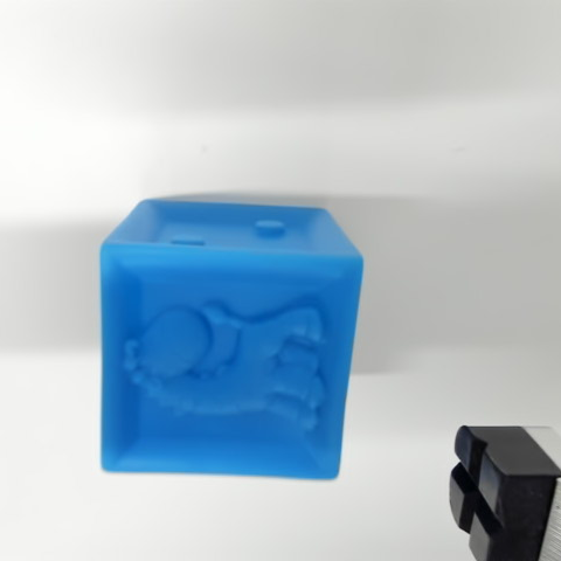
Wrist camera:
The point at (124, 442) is 53 millimeters above the table.
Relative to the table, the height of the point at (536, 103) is 0 millimeters.
